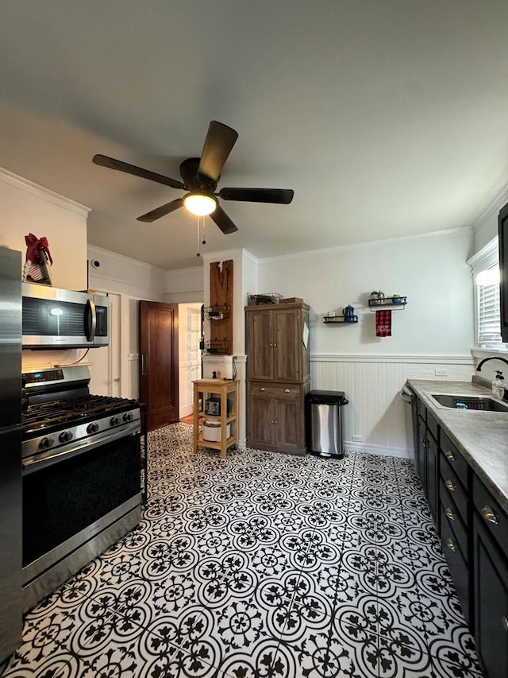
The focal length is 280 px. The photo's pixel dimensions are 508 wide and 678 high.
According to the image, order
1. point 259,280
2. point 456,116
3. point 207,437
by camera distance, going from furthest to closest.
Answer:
1. point 259,280
2. point 207,437
3. point 456,116

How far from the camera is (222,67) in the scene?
129 cm

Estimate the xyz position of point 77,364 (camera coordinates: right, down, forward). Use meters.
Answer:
(-1.54, 0.22, 2.45)

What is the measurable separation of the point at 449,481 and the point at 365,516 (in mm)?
1028

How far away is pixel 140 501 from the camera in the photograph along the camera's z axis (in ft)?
7.07

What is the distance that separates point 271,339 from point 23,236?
2.66 m

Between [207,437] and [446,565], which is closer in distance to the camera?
[446,565]

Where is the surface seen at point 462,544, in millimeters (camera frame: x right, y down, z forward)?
(986, 973, 1328)

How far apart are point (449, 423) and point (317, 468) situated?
1.90 metres

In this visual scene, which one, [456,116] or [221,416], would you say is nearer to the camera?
[456,116]

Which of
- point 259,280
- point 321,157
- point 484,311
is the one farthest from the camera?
point 259,280

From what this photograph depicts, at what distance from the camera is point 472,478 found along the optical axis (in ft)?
3.97

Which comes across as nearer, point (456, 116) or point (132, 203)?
point (456, 116)

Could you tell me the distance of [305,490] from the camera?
2707mm

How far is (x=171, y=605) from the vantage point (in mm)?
1537

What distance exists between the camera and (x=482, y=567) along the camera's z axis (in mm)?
1086

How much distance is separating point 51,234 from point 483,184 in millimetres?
3570

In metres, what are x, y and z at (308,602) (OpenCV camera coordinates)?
(0.30, 1.45, 1.55)

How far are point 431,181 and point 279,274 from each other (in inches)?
88.0

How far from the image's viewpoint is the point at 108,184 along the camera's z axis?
2.21 meters

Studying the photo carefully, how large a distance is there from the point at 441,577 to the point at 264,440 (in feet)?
7.41

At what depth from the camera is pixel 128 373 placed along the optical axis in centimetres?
430

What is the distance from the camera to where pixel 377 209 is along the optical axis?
2.71 metres
